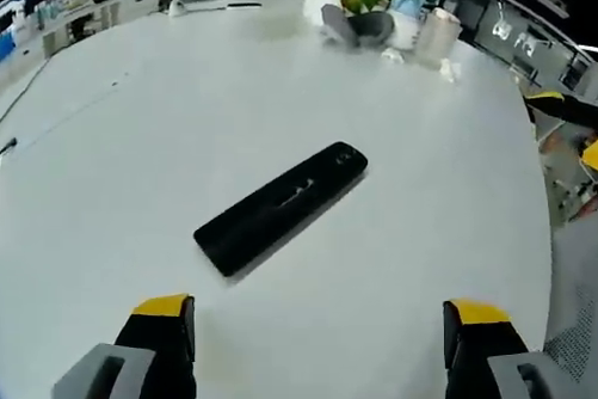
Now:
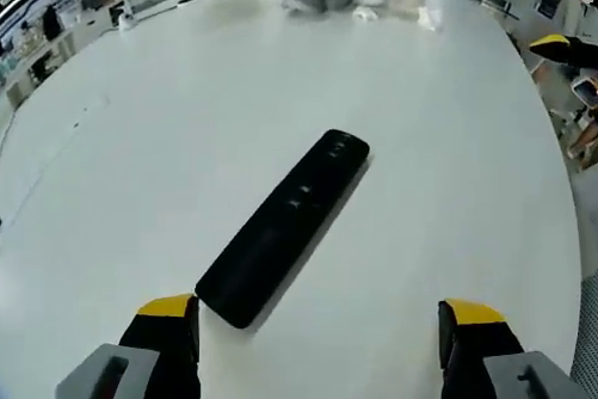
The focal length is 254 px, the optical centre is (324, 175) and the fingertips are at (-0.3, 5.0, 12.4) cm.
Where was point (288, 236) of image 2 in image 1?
[284, 212]
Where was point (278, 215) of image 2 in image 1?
[280, 194]
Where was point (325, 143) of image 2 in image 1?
[333, 151]
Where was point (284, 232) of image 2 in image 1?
[282, 208]
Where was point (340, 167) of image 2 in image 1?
[341, 173]
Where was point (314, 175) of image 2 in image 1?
[319, 172]
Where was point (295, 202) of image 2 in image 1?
[298, 188]
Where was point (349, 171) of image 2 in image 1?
[346, 178]
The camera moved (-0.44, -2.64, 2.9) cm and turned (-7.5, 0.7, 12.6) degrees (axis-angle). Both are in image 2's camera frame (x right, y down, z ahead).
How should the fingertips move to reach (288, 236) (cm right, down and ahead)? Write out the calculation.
In image 1: (284, 212)
Lens distortion: small
Corrected for the turn = (284, 212) rotated by (7.5, -0.7, -12.6) degrees = (287, 187)
Disparity in y = 187 - 236 = -49 px
Pixels from centre = 187 - 175 = 12 px
Depth = (focal length × move down - pixels from centre × move ahead) / disparity = (254 × (-2.64) - 12 × 2.9) / (-49) = (-670.56 - 34.8) / (-49) = -705.36 / (-49) = 14.4 cm
Right of the camera = (x - centre x) × depth / focal length = (288 - 324) × 14.4 / 254 = -2.0 cm
Down from the camera = (y - centre y) × depth / focal length = (236 - 175) × 14.4 / 254 = 3.5 cm
Offset = (right, down, depth) - fingertips = (-2.0, 3.5, 14.4) - (-0.3, 5.0, 12.4) = (-1.7, -1.5, 2.0) cm
Would closing now pinch that exact spot? no
